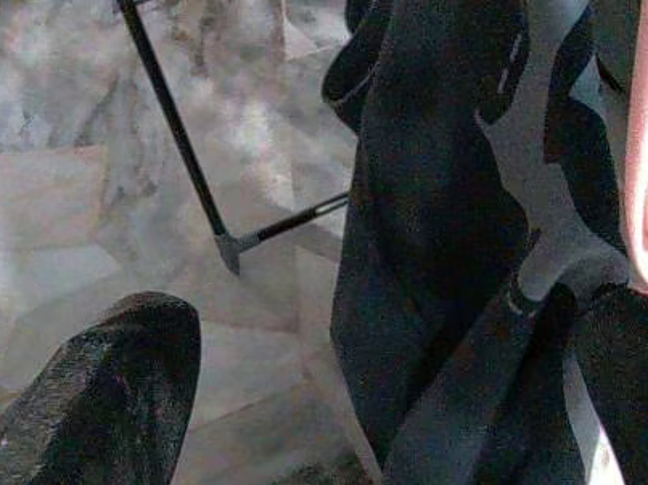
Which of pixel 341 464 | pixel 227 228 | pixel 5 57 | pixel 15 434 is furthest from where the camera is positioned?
pixel 5 57

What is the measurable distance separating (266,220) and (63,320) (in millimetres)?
313

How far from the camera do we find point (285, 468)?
2.557 ft

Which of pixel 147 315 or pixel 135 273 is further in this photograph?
pixel 135 273

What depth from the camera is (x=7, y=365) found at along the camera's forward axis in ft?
2.876

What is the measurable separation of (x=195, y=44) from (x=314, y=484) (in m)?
0.794

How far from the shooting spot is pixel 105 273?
0.941 meters

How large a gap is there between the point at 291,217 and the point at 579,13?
83.2 cm

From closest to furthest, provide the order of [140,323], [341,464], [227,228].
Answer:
[140,323]
[341,464]
[227,228]

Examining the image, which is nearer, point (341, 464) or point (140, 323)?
point (140, 323)

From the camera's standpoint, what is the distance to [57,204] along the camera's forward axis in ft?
3.332

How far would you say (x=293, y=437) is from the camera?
0.799 metres

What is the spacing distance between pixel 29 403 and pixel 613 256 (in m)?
0.099

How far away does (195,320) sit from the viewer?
3.91 inches

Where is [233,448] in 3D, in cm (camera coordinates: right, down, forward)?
(-11.0, 25.4, 79.4)

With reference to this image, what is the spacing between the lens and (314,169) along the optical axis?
1027mm

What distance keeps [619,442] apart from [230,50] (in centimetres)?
116.7

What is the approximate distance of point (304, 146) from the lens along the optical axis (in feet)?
3.454

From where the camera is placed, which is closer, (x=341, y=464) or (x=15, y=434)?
(x=15, y=434)

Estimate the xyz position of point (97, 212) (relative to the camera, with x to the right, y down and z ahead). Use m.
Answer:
(-0.340, -0.044, 1.001)

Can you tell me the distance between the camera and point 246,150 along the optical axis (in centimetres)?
104.8

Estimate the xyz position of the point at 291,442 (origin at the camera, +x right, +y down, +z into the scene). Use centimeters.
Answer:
(-4.0, 24.7, 79.6)

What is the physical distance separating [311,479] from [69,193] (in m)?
0.577
